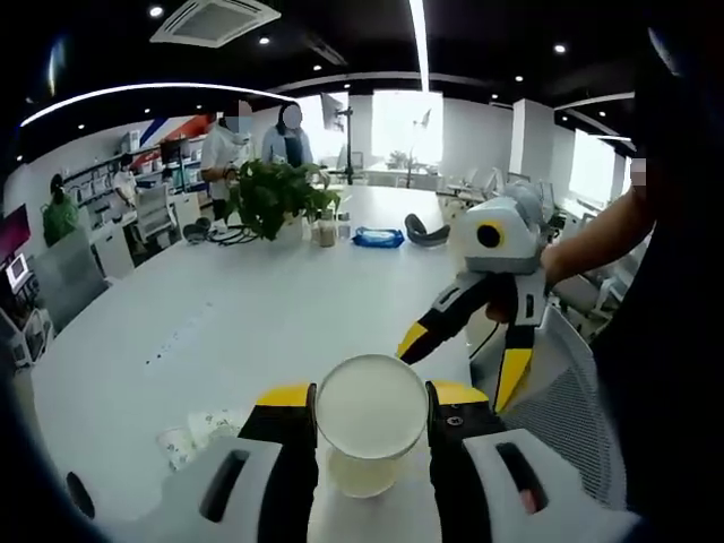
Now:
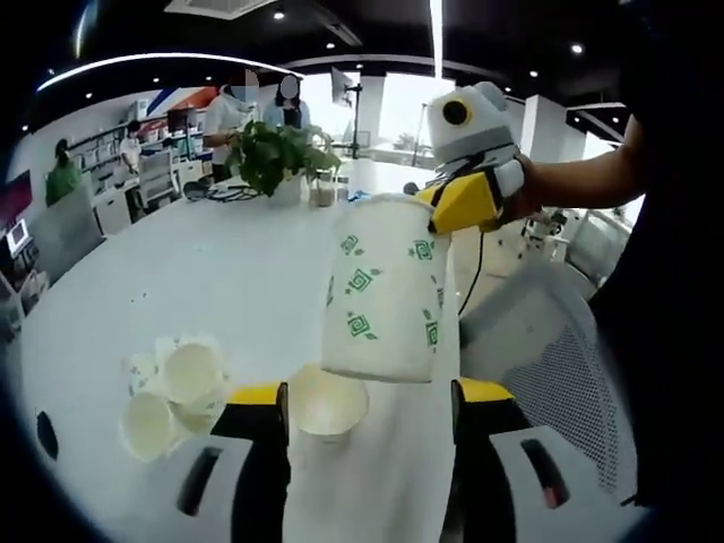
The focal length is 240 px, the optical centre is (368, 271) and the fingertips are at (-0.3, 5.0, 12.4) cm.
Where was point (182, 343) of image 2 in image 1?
[215, 420]
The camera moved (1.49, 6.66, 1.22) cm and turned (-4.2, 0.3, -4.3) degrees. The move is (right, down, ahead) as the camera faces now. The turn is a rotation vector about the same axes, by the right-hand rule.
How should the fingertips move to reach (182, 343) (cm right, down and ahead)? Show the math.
Match in image 1: (215, 420)
Lens distortion: too large to triangulate
Estimated depth ≈ 21.2 cm
Right of the camera ≈ -22.1 cm
Down from the camera ≈ 8.6 cm
Offset = (right, down, depth) - fingertips = (-22.1, 8.6, 21.2) - (-0.3, 5.0, 12.4) = (-21.8, 3.6, 8.8) cm
Between the fingers? no
